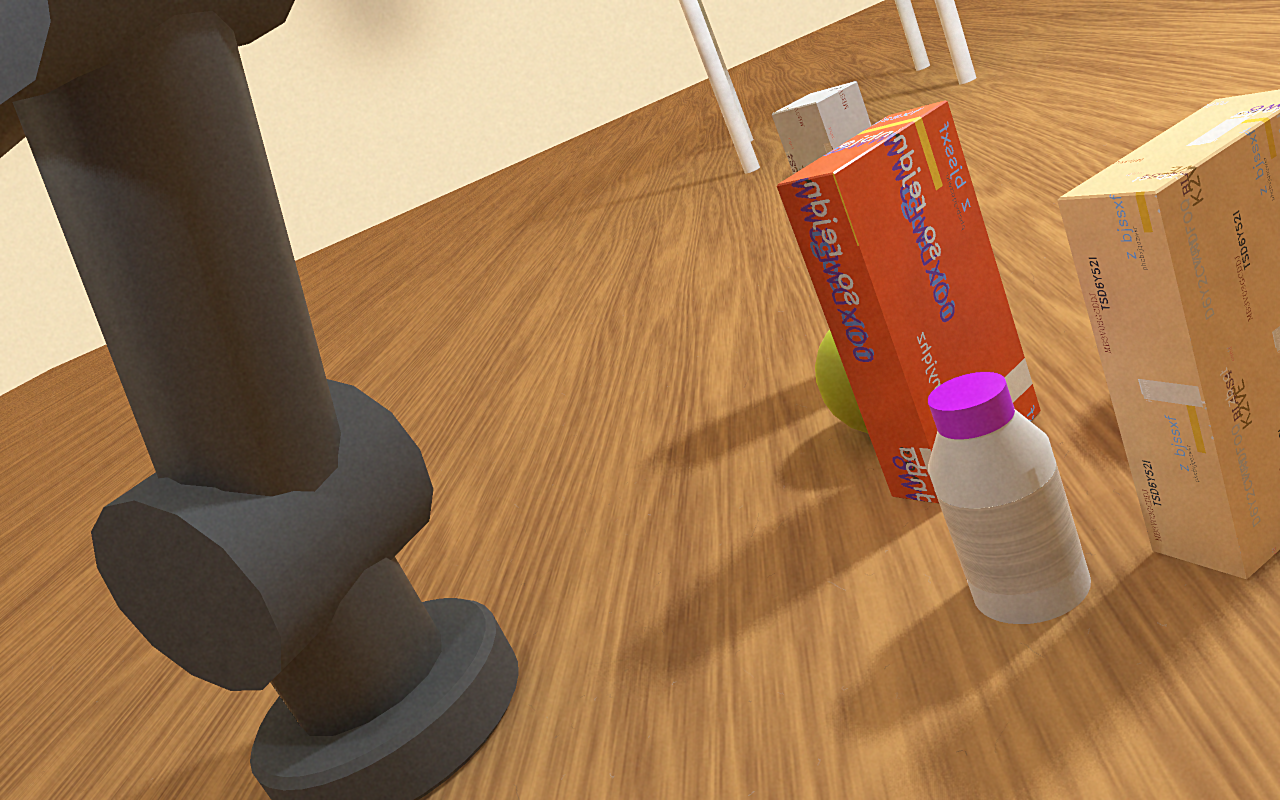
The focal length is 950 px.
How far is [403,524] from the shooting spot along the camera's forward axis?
0.470 m

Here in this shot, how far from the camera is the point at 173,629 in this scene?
43.1 centimetres

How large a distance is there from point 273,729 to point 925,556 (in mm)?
339

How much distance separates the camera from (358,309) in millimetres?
2165

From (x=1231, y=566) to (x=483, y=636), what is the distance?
0.333 m

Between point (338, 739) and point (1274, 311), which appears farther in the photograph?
point (338, 739)

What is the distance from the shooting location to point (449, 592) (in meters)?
0.628

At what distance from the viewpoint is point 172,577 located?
1.343 feet

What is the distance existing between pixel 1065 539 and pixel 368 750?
1.032 ft

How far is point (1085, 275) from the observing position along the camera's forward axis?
345 mm

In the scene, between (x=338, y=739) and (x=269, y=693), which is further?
(x=269, y=693)

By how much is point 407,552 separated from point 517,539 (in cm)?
11.2

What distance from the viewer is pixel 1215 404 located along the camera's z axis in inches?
13.07

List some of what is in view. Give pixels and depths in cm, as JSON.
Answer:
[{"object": "box", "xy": [905, 281], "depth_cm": 45.3}]

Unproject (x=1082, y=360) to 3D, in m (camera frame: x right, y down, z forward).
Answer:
(0.261, -0.023, 0.558)

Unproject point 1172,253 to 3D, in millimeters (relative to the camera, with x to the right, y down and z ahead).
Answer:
(176, -48, 312)

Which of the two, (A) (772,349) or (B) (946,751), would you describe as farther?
(A) (772,349)

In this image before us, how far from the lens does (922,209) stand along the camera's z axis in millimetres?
458
